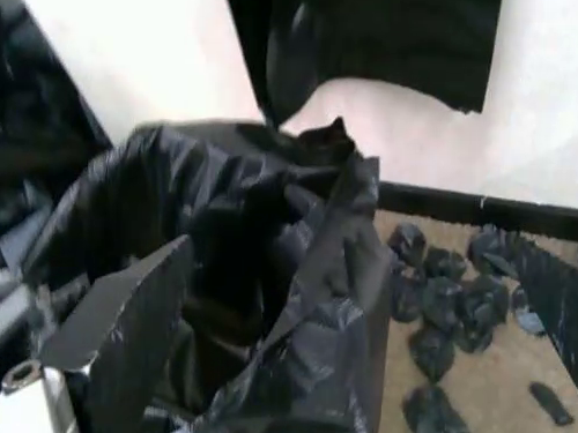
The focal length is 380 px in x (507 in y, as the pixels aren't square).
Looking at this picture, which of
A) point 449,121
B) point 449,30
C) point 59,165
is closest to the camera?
point 449,30

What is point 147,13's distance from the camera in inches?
24.01

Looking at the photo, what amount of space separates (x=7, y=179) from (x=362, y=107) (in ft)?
2.250

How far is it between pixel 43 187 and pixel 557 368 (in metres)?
0.960

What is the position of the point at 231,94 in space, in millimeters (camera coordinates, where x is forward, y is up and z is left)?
(667, 159, 98)

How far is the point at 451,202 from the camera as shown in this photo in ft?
2.048

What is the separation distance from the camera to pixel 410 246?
62.9cm

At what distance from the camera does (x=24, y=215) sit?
0.779 metres

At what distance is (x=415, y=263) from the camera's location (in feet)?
2.014

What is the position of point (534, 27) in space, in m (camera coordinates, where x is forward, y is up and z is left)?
(0.409, 0.160, -0.277)

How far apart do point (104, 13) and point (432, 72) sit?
52.5 centimetres

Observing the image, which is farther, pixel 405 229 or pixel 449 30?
pixel 405 229

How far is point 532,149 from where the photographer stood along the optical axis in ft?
1.667

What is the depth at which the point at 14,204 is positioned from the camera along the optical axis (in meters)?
0.767

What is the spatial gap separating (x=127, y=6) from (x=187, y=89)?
13.2cm

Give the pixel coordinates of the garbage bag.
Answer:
(247, 275)

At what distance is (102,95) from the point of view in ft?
2.619

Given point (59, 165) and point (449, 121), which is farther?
point (59, 165)
